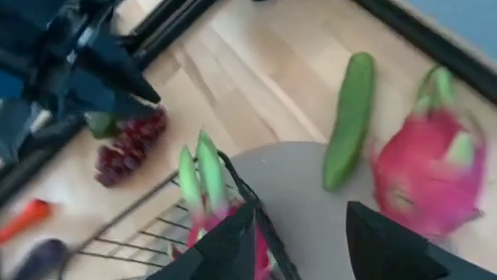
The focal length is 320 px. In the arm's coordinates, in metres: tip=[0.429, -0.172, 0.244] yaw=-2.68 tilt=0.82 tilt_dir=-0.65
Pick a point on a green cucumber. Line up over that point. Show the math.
Green cucumber: at (355, 104)
Where the gripper would land: (387, 262)
Gap right in the image ≈ -0.011 m
Gap up in the image ≈ 0.163 m
Image right, in the arm's axes = (cos(yaw), sin(yaw)) = (cos(-2.68), sin(-2.68)) = (-0.895, -0.445)
Image up, in the arm's axes = (-sin(yaw), cos(yaw)) = (0.445, -0.895)
Move = gap right * image right + gap up * image up = -0.011 * (-0.895, -0.445) + 0.163 * (0.445, -0.895) = (0.082, -0.141) m
Goal = tip + move = (0.429, -0.172) + (0.082, -0.141) = (0.511, -0.313) m
Distance to move = sqrt(0.082^2 + (-0.141)^2) = 0.163 m
Lined up to begin with (within 0.02 m)? 0.163 >= 0.02, so no
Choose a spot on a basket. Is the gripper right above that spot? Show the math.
Basket: at (128, 248)
Where the gripper would land: (387, 262)
Gap right in the image ≈ -0.343 m
Gap up in the image ≈ 0.024 m
Image right, in the arm's axes = (cos(yaw), sin(yaw)) = (cos(-2.68), sin(-2.68)) = (-0.895, -0.445)
Image up, in the arm's axes = (-sin(yaw), cos(yaw)) = (0.445, -0.895)
Move = gap right * image right + gap up * image up = -0.343 * (-0.895, -0.445) + 0.024 * (0.445, -0.895) = (0.318, 0.131) m
Goal = tip + move = (0.429, -0.172) + (0.318, 0.131) = (0.747, -0.041) m
Distance to move = sqrt(0.318^2 + 0.131^2) = 0.344 m
Lined up (within 0.02 m)? 0.344 >= 0.02, so no
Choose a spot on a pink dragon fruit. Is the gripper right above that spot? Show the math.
Pink dragon fruit: at (428, 164)
Where the gripper would land: (387, 262)
Gap right in the image ≈ 0.047 m
Gap up in the image ≈ 0.070 m
Image right, in the arm's axes = (cos(yaw), sin(yaw)) = (cos(-2.68), sin(-2.68)) = (-0.895, -0.445)
Image up, in the arm's axes = (-sin(yaw), cos(yaw)) = (0.445, -0.895)
Move = gap right * image right + gap up * image up = 0.047 * (-0.895, -0.445) + 0.070 * (0.445, -0.895) = (-0.011, -0.084) m
Goal = tip + move = (0.429, -0.172) + (-0.011, -0.084) = (0.418, -0.256) m
Distance to move = sqrt((-0.011)^2 + (-0.084)^2) = 0.085 m
Lined up (within 0.02 m)? 0.085 >= 0.02, so no
